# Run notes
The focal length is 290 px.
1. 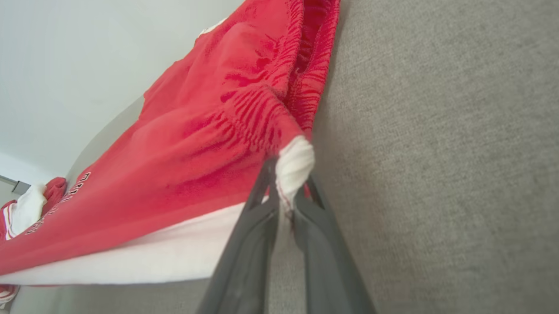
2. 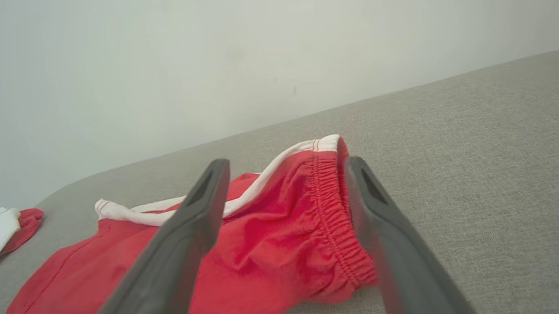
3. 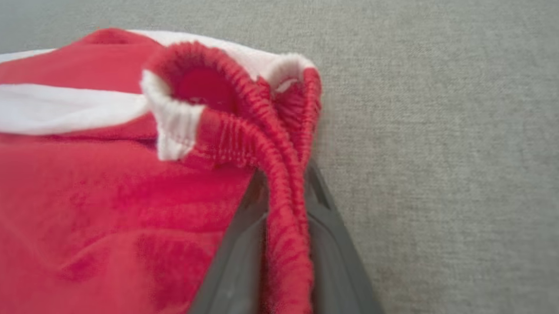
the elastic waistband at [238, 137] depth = 9 cm
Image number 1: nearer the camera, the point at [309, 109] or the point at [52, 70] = the point at [309, 109]
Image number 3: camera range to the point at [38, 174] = 11 cm
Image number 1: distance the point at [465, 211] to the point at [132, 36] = 72 cm
